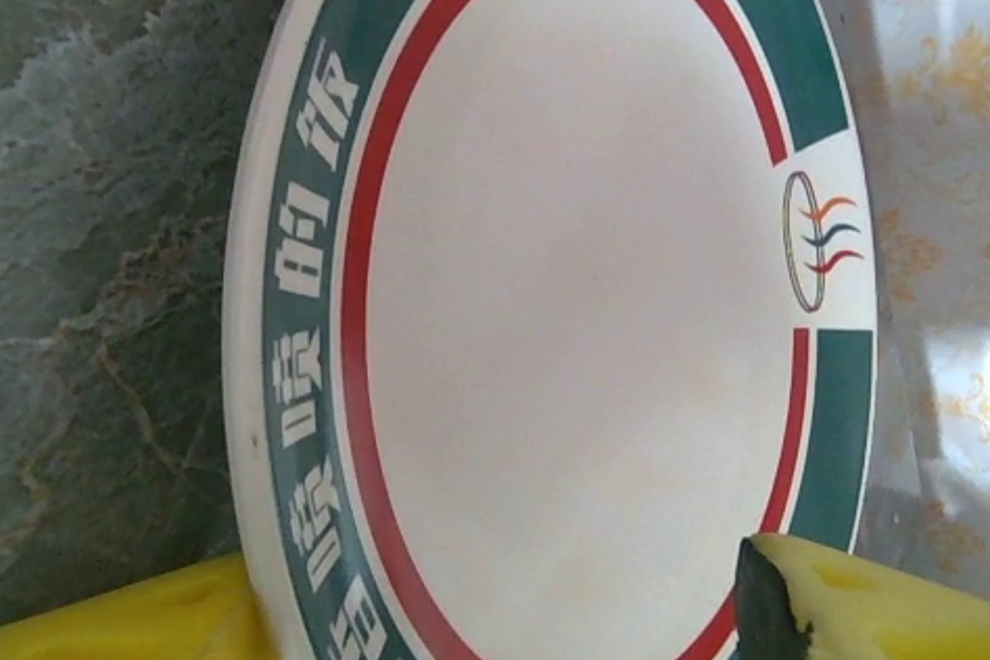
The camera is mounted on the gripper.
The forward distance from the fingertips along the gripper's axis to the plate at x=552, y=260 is 53 millimetres.
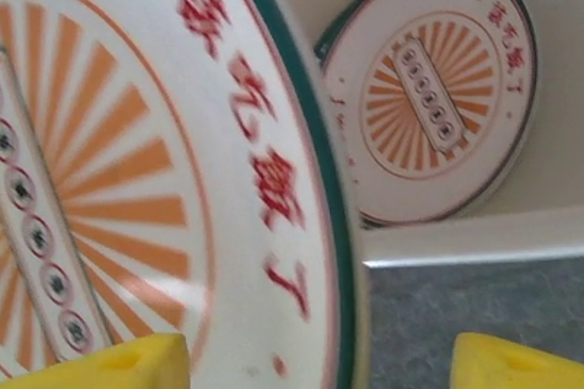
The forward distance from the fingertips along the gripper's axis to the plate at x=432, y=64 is 286 millimetres.
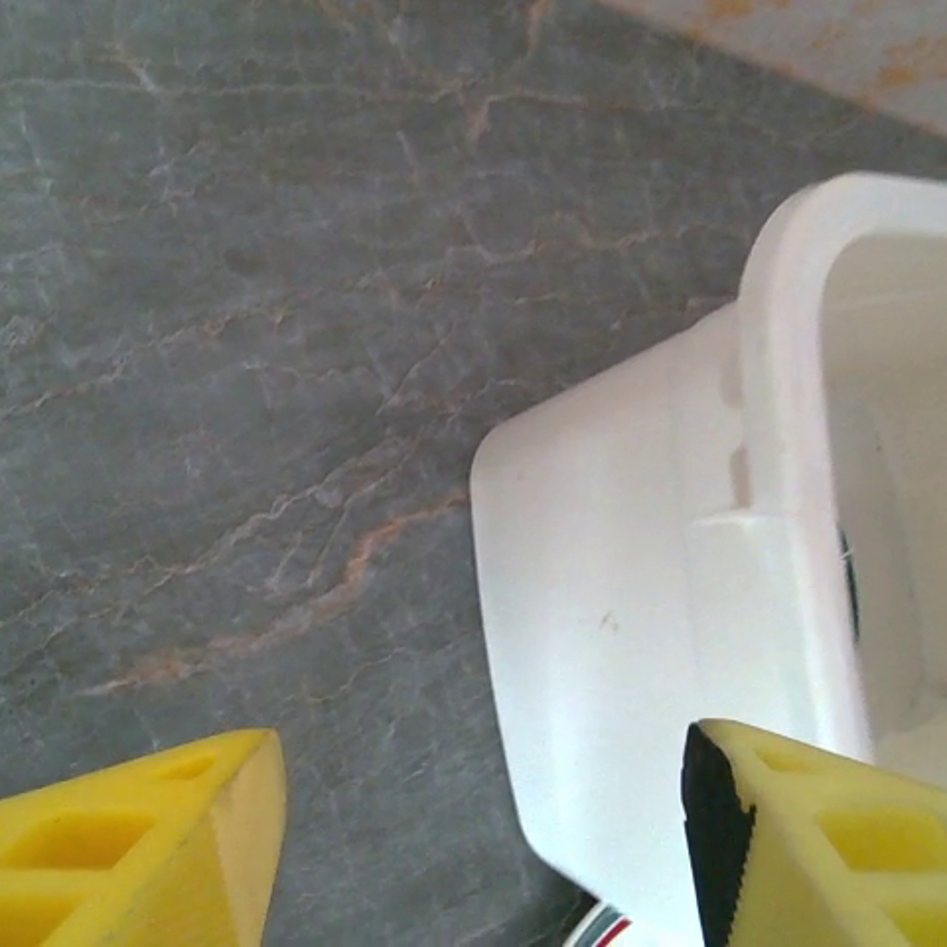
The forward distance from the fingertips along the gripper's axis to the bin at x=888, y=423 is 349 millimetres.
